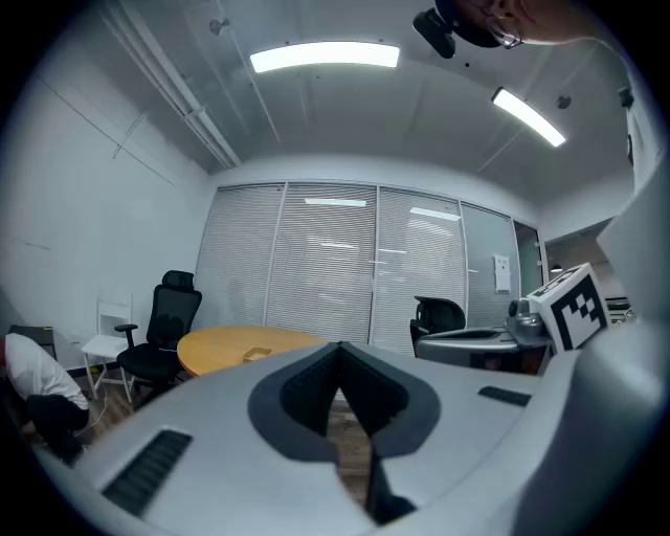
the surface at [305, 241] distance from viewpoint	1.52 metres.
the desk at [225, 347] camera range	0.69 metres.
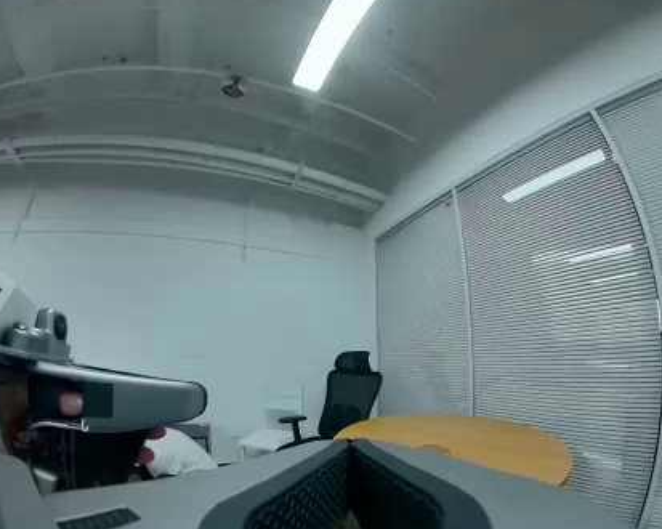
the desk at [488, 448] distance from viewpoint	0.59 metres.
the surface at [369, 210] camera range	2.56 metres.
